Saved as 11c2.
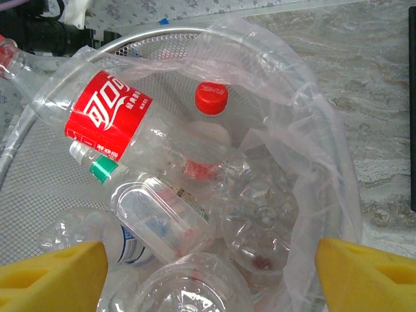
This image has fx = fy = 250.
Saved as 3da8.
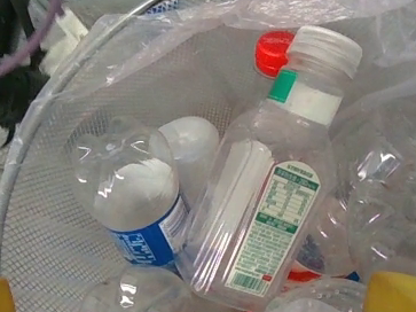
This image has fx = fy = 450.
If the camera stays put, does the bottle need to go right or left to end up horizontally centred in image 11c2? right
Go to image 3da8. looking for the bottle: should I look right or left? right
